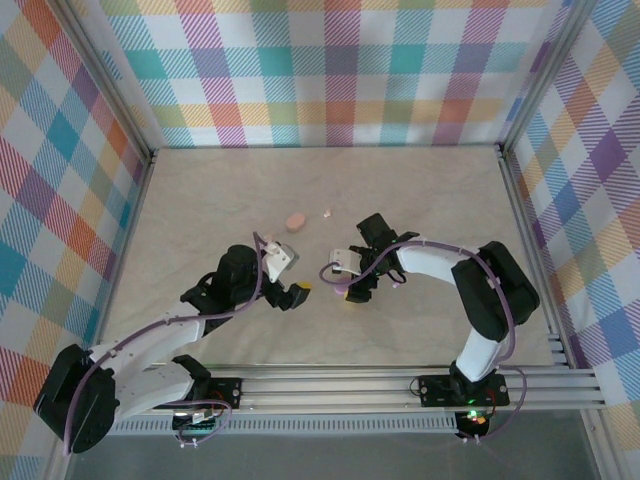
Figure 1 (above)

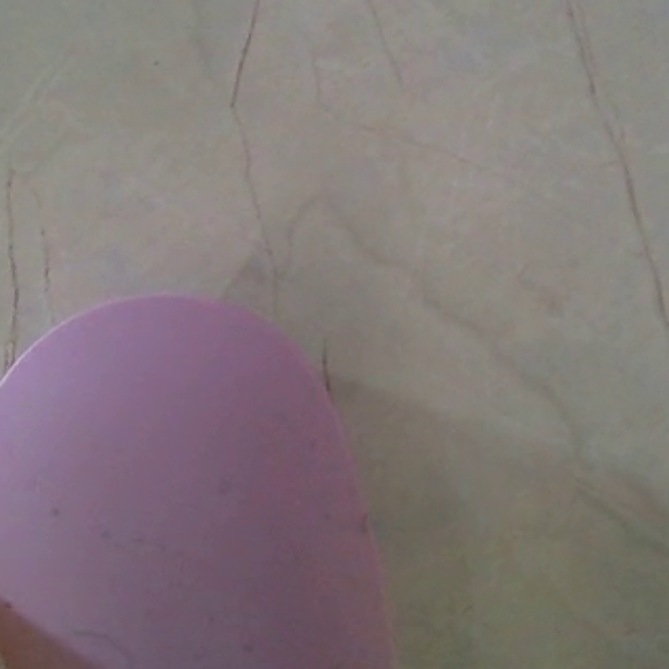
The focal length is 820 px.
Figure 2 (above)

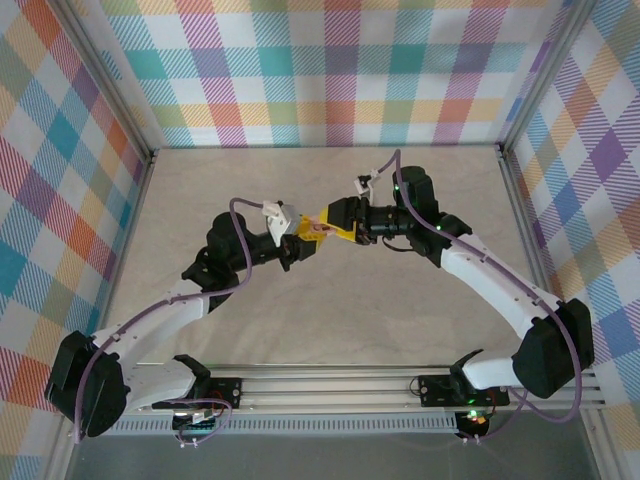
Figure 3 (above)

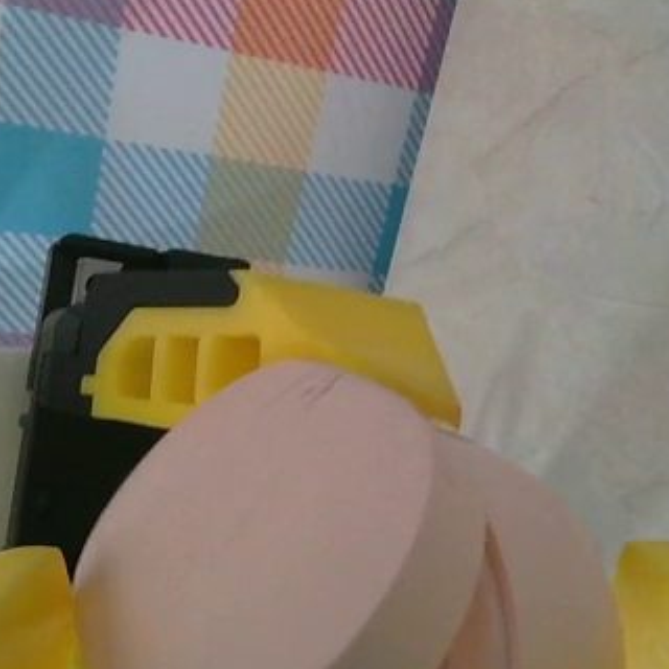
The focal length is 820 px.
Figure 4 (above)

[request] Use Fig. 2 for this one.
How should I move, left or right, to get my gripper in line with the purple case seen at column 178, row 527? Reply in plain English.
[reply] Easy: left.
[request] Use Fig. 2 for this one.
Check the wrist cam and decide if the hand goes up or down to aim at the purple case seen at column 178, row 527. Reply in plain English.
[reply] Should be up.
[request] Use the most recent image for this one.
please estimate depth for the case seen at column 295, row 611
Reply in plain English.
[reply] Approximately 7cm.
